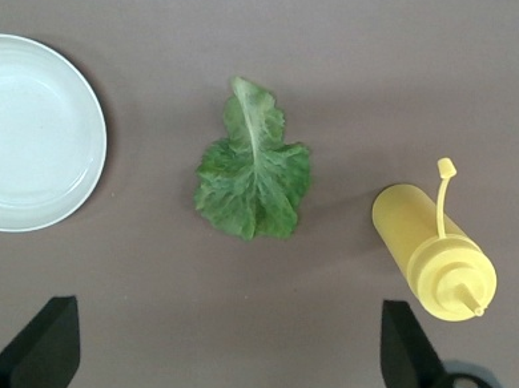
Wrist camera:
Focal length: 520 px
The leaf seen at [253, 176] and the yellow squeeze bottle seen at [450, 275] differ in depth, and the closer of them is the yellow squeeze bottle.
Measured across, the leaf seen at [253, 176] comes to 0.11 m.
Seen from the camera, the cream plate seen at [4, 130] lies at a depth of 0.52 m.
